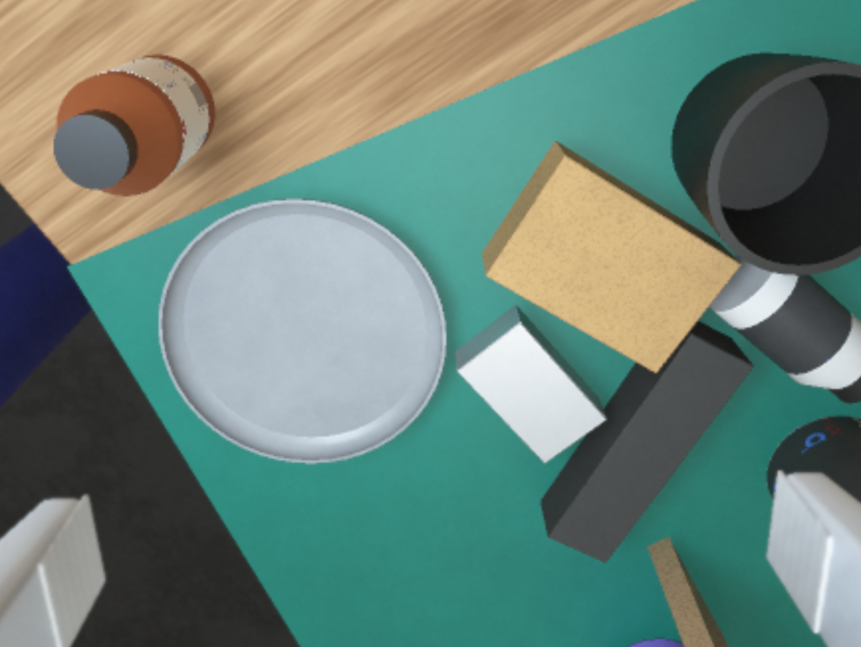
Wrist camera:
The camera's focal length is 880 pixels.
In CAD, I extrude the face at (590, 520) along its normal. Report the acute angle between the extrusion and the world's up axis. Approx. 0°
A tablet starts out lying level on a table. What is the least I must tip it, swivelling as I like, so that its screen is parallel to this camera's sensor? Approx. 23°
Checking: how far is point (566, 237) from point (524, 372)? Approx. 82 millimetres
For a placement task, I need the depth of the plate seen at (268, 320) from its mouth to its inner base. Approx. 11 millimetres
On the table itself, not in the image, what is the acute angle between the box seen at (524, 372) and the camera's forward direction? Approx. 40°
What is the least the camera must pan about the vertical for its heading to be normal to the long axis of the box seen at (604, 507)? Approx. 62°
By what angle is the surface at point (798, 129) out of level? Approx. 0°
